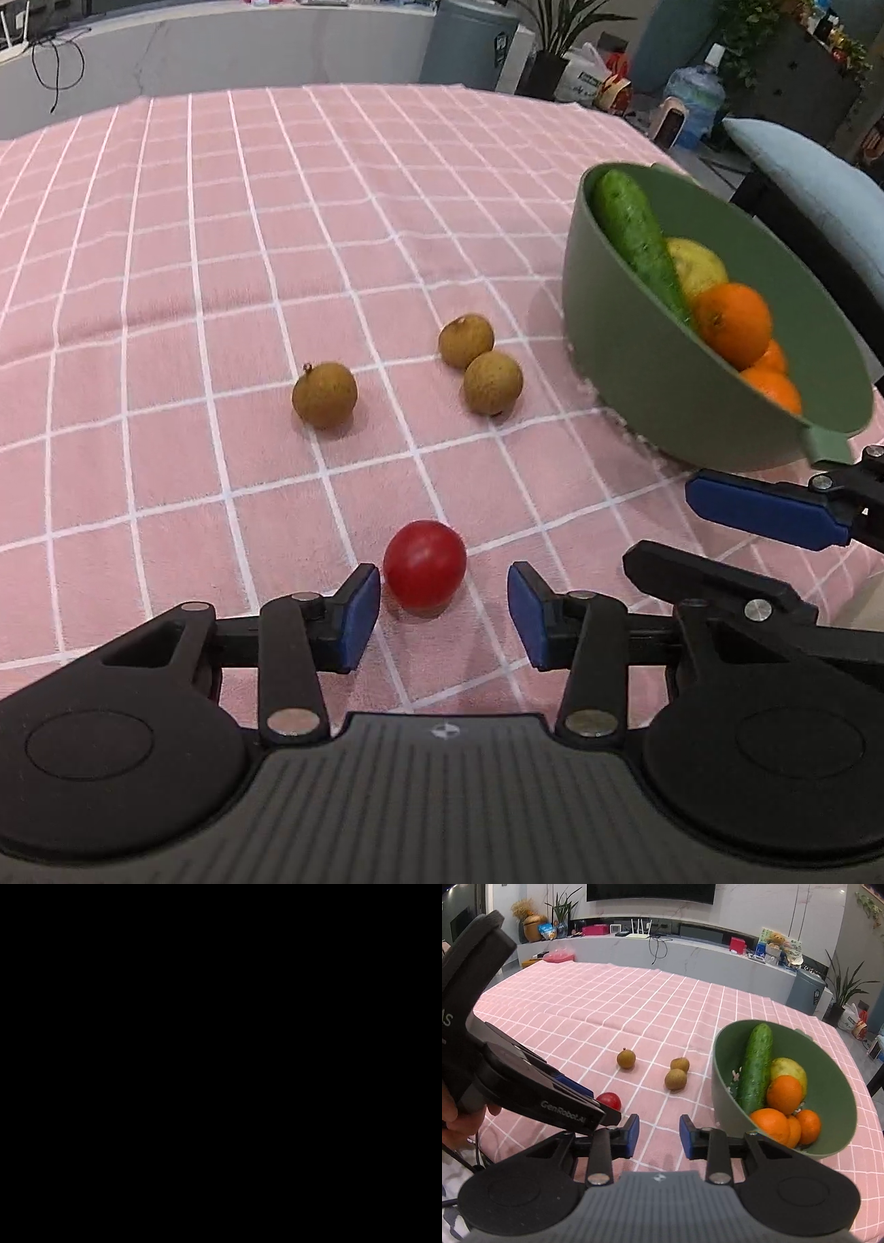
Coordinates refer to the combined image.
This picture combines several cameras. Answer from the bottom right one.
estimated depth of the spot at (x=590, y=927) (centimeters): 164.6
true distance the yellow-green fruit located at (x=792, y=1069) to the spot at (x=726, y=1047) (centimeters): 9.0
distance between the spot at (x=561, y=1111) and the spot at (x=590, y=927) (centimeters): 222.2
